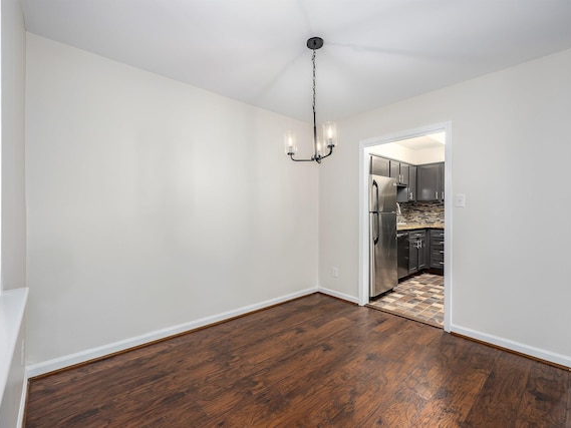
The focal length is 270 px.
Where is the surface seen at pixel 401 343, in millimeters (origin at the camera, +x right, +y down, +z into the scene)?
(1132, 1260, 2621)

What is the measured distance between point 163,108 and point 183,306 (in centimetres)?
202

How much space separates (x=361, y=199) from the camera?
367 cm

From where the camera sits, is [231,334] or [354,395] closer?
[354,395]

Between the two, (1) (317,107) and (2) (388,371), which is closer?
(2) (388,371)

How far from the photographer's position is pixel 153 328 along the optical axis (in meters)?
2.63

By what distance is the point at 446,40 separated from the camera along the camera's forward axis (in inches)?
83.1

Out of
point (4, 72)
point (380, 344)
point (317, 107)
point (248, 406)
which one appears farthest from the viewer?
point (317, 107)

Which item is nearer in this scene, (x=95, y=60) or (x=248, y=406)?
(x=248, y=406)

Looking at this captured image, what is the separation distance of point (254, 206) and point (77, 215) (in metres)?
1.79

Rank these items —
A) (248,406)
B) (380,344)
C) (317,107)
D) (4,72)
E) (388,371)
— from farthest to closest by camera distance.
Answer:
(317,107), (380,344), (388,371), (248,406), (4,72)

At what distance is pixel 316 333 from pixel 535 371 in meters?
1.81

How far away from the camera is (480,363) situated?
2276 millimetres

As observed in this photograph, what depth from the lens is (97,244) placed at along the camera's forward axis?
7.63ft

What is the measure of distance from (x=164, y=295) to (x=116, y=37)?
7.44 feet

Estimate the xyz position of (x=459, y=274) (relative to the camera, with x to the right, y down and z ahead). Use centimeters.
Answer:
(182, 63, 282)

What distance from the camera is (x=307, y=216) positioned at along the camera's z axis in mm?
4081

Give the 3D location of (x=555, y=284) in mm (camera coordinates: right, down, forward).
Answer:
(2282, 594, 2275)

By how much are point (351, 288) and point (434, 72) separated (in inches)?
108

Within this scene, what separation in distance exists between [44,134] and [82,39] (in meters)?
0.81

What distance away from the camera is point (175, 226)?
9.04 feet

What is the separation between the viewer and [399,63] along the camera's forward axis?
96.3 inches

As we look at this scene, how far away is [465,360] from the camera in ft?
7.62
